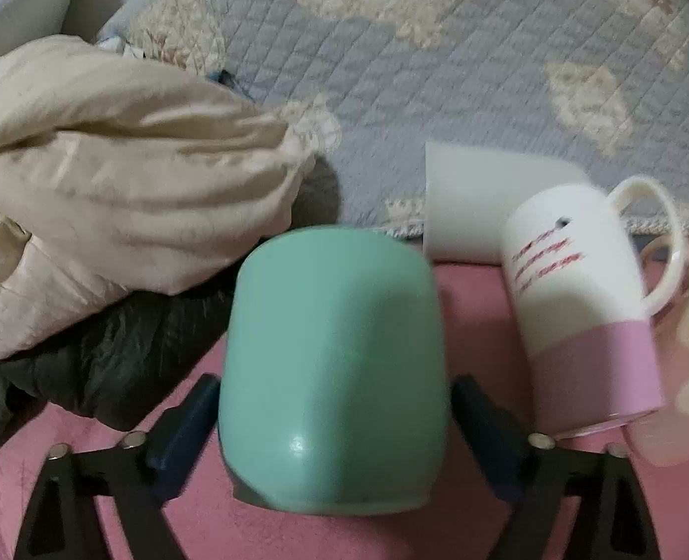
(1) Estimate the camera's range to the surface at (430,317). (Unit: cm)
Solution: The surface at (430,317) sits about 10.0 cm away.
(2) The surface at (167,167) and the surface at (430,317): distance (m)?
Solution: Around 0.161 m.
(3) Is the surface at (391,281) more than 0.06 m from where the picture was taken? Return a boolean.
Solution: True
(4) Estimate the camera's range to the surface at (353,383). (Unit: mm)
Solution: About 78 mm from the camera.
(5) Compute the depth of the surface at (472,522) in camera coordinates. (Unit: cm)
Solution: Roughly 9.8 cm from the viewpoint.
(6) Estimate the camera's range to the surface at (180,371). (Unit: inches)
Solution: I'd say 7.2 in.
